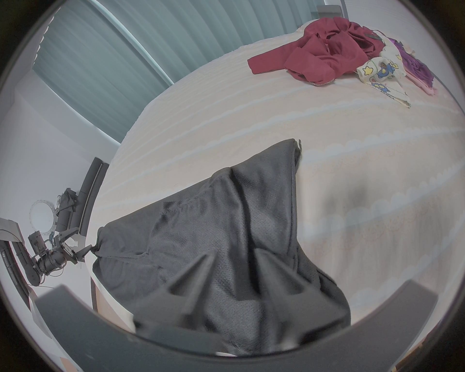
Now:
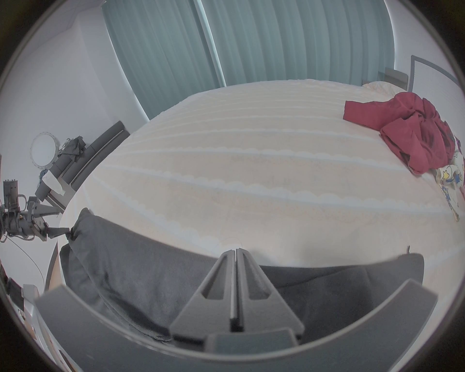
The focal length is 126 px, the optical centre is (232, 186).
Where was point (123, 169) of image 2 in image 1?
[116, 187]
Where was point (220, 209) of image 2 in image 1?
[170, 173]
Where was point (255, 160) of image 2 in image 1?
[186, 137]
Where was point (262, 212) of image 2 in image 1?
[188, 163]
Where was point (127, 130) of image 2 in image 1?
[105, 162]
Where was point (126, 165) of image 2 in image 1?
[117, 184]
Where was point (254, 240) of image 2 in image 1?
[185, 179]
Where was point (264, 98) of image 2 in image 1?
[198, 85]
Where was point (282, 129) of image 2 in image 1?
[204, 107]
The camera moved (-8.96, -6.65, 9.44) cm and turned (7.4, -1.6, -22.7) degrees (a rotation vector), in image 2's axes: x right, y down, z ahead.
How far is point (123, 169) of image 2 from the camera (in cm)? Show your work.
Same point in image 1: (116, 187)
Lens distortion: too large to triangulate
Depth by eye ≈ 31.2 cm
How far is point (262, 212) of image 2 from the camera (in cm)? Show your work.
Same point in image 1: (188, 163)
Lens distortion: small
Without the rotation = (188, 163) rotated by (-7.4, 1.6, 22.7) degrees = (202, 165)
Parallax in x = 202 - 262 = -60 px
Pixels from centre = 202 - 232 = -30 px
Depth = (focal length * move right - pixels from centre * move ahead) / parallax = (126 * (-8.96) - (-30) * 9.44) / (-60) = (-1128.96 - (-283.2)) / (-60) = -845.76 / (-60) = 14.1 cm
